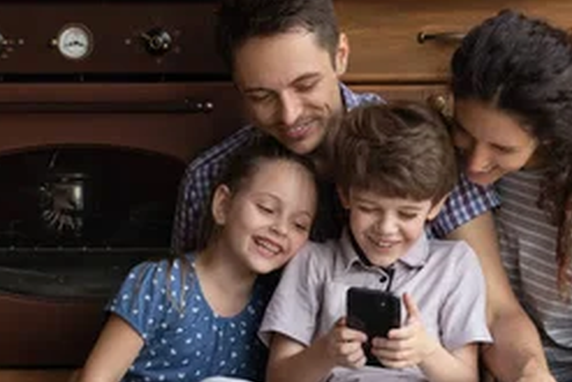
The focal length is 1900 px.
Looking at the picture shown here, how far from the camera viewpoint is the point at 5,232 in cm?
317

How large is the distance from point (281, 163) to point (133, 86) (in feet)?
1.61

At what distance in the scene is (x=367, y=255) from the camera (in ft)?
8.70

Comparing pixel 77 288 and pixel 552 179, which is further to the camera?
pixel 77 288

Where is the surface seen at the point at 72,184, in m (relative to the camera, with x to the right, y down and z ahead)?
(-0.35, -0.01, 3.15)

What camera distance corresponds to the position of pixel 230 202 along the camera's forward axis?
2.74 metres

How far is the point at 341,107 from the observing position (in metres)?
2.75

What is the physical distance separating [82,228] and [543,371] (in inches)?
37.8

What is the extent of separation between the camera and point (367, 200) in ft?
8.40

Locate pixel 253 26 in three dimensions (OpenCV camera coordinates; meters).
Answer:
(-0.05, -0.23, 2.68)

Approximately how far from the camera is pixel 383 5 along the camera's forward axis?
306cm

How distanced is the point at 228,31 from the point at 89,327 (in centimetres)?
66

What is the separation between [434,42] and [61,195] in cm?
66

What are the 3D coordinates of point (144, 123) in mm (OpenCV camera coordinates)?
(-228, -108, 3097)

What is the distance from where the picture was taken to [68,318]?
10.3ft

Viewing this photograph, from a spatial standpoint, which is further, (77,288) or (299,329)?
(77,288)

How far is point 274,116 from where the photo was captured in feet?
8.85

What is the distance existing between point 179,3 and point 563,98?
0.78 meters

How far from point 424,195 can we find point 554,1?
0.62 meters

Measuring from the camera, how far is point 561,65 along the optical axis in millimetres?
2532
